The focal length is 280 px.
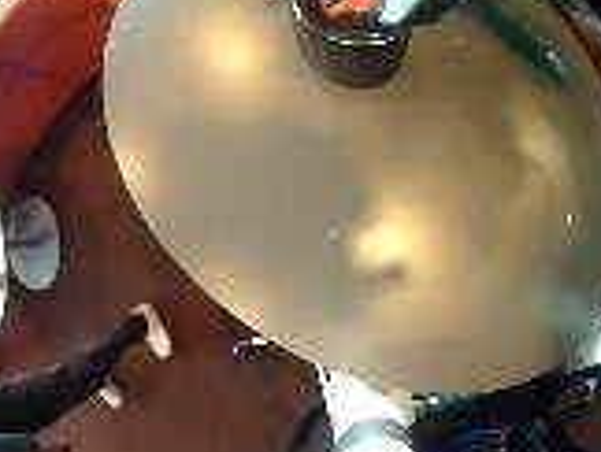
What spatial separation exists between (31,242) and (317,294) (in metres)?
1.70

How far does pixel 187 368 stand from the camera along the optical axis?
106.1 centimetres

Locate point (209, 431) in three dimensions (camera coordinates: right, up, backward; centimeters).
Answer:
(-39.3, -97.8, -103.2)

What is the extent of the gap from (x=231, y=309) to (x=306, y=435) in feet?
0.88

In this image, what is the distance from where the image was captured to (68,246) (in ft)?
3.75

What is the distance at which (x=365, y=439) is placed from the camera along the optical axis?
0.23 m

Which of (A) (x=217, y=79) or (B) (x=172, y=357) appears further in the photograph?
(B) (x=172, y=357)

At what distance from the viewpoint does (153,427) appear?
1046mm

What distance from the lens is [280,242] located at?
330mm

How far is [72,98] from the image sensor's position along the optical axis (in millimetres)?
1135

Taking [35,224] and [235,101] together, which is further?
[35,224]

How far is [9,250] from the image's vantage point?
111.1 cm

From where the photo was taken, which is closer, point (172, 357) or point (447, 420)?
point (447, 420)

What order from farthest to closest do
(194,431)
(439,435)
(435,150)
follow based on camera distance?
(194,431)
(439,435)
(435,150)

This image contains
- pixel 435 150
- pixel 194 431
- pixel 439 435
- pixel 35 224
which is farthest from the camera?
pixel 35 224

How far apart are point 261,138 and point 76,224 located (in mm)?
1338

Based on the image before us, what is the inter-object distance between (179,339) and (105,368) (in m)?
0.36

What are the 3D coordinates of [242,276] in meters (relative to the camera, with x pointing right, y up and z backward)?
(-0.068, -0.059, -0.331)

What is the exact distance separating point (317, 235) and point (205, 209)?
0.449 ft

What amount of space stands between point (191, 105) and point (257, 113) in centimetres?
8.8

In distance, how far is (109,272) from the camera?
1.11 metres

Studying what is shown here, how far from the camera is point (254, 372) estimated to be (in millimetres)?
1045

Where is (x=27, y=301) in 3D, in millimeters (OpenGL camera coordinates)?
(-1673, -348, -1147)
